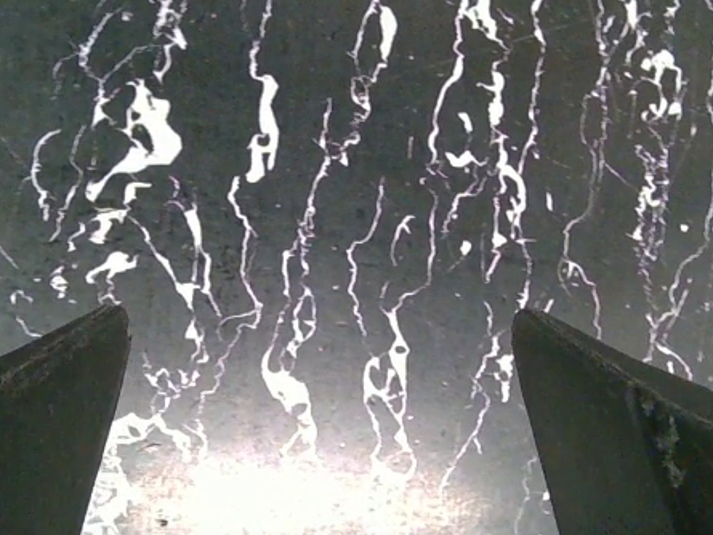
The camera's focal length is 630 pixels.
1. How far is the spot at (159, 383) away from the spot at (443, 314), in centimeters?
Close to 15.1cm.
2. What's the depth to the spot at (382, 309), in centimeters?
I'd say 33.2cm.
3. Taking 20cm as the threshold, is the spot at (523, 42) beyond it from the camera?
yes
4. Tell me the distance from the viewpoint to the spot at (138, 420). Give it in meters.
About 0.292m.
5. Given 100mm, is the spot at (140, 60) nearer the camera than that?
no
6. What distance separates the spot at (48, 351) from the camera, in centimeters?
Roughly 10.8cm.
